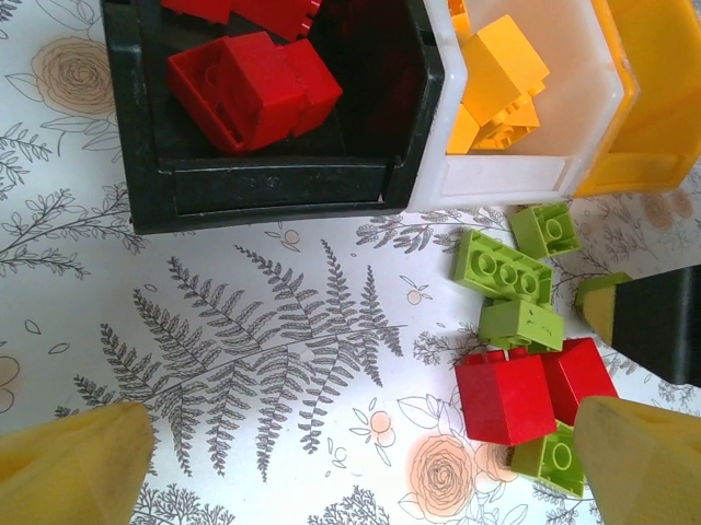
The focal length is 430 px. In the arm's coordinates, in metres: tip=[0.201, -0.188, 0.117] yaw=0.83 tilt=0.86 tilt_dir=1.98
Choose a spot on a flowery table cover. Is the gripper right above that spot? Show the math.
Flowery table cover: at (288, 350)
Spot straight below the gripper: (256, 410)
Error right in the image ≈ 0.013 m
Error up in the image ≈ 0.026 m
Image right, in the arm's axes = (cos(yaw), sin(yaw)) = (cos(0.83), sin(0.83)) = (0.675, 0.738)
Image up, in the arm's axes = (-sin(yaw), cos(yaw)) = (-0.738, 0.675)
Move = error right × image right + error up × image up = 0.013 × (0.675, 0.738) + 0.026 × (-0.738, 0.675) = (-0.010, 0.027) m
Goal = tip + move = (0.201, -0.188) + (-0.010, 0.027) = (0.191, -0.161) m
Length of the move = √((-0.010)² + 0.027²) = 0.029 m
Lined up (within 0.02 m)? 0.029 ≥ 0.02, so no
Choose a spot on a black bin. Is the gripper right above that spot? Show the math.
Black bin: at (354, 166)
Spot straight below the gripper: (256, 410)
Error right in the image ≈ 0.026 m
Error up in the image ≈ 0.099 m
Image right, in the arm's axes = (cos(yaw), sin(yaw)) = (cos(0.83), sin(0.83)) = (0.675, 0.738)
Image up, in the arm's axes = (-sin(yaw), cos(yaw)) = (-0.738, 0.675)
Move = error right × image right + error up × image up = 0.026 × (0.675, 0.738) + 0.099 × (-0.738, 0.675) = (-0.056, 0.086) m
Goal = tip + move = (0.201, -0.188) + (-0.056, 0.086) = (0.145, -0.102) m
Length of the move = √((-0.056)² + 0.086²) = 0.103 m
Lined up (within 0.02 m)? 0.103 ≥ 0.02, so no
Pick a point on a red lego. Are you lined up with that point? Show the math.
Red lego: at (507, 407)
Spot straight below the gripper: (256, 410)
Error right in the image ≈ 0.111 m
Error up in the image ≈ 0.000 m
Image right, in the arm's axes = (cos(yaw), sin(yaw)) = (cos(0.83), sin(0.83)) = (0.675, 0.738)
Image up, in the arm's axes = (-sin(yaw), cos(yaw)) = (-0.738, 0.675)
Move = error right × image right + error up × image up = 0.111 × (0.675, 0.738) + 0.000 × (-0.738, 0.675) = (0.075, 0.082) m
Goal = tip + move = (0.201, -0.188) + (0.075, 0.082) = (0.276, -0.106) m
Length of the move = √(0.075² + 0.082²) = 0.111 m
Lined up (within 0.02 m)? 0.111 ≥ 0.02, so no
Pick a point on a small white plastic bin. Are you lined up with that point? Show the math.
Small white plastic bin: at (539, 170)
Spot straight below the gripper: (256, 410)
Error right in the image ≈ 0.140 m
Error up in the image ≈ 0.125 m
Image right, in the arm's axes = (cos(yaw), sin(yaw)) = (cos(0.83), sin(0.83)) = (0.675, 0.738)
Image up, in the arm's axes = (-sin(yaw), cos(yaw)) = (-0.738, 0.675)
Move = error right × image right + error up × image up = 0.140 × (0.675, 0.738) + 0.125 × (-0.738, 0.675) = (0.002, 0.188) m
Goal = tip + move = (0.201, -0.188) + (0.002, 0.188) = (0.203, 0.000) m
Length of the move = √(0.002² + 0.188²) = 0.188 m
Lined up (within 0.02 m)? 0.188 ≥ 0.02, so no
